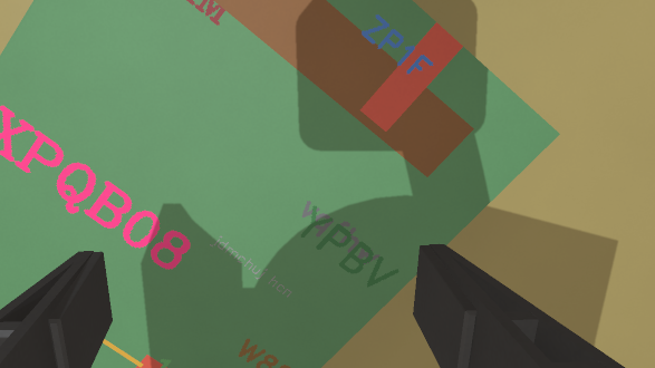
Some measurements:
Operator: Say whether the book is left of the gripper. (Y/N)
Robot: Y
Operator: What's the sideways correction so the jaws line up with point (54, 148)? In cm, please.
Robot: 6 centimetres left
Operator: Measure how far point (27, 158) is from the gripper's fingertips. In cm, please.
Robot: 9 centimetres
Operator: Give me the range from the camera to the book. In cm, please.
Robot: 15 centimetres
